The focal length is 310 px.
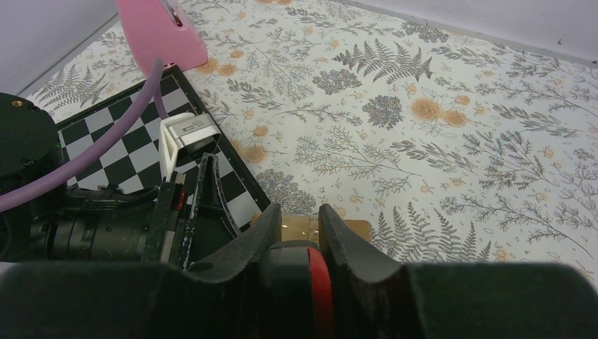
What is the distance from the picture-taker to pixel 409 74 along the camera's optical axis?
47.1 centimetres

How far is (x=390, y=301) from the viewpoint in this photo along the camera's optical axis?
0.04 meters

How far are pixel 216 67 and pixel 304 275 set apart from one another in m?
0.49

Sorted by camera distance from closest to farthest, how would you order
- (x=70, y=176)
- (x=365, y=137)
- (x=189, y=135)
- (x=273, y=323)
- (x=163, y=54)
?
(x=273, y=323) < (x=70, y=176) < (x=189, y=135) < (x=365, y=137) < (x=163, y=54)

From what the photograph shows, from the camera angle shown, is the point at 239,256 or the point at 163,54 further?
the point at 163,54

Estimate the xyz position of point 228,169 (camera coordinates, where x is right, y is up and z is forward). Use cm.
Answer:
(-9.4, 0.5, 38.8)

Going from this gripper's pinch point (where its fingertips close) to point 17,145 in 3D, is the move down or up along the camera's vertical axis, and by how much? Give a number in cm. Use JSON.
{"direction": "up", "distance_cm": 3.2}

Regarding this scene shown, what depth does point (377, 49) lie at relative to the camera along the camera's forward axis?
1.649 ft

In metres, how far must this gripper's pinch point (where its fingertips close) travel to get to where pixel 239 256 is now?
0.07

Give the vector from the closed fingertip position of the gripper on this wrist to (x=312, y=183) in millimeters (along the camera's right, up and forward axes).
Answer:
(15, 5, 244)

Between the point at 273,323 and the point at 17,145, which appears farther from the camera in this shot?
the point at 17,145

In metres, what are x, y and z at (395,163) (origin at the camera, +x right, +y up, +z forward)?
(0.123, 0.012, 0.398)

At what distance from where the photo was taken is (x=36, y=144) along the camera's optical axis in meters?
0.16

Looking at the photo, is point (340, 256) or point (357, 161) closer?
point (340, 256)

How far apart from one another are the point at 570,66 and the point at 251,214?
51.8 cm

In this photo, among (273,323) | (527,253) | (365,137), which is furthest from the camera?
(365,137)

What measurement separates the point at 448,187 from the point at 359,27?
32.3 centimetres

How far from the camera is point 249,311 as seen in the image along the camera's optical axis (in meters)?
0.07

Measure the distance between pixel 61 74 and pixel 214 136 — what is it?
459 mm

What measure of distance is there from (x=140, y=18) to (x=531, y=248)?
0.58 meters

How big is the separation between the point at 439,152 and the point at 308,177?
0.578 ft

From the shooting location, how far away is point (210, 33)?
55.5cm

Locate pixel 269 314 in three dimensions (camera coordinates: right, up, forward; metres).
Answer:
(-0.009, -0.038, 0.081)

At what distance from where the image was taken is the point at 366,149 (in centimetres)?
41.2

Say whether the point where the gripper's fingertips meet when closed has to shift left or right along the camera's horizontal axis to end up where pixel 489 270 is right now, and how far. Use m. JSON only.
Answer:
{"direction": "right", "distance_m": 0.021}

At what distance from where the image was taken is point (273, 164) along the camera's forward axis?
41.2 cm

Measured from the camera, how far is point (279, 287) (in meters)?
0.08
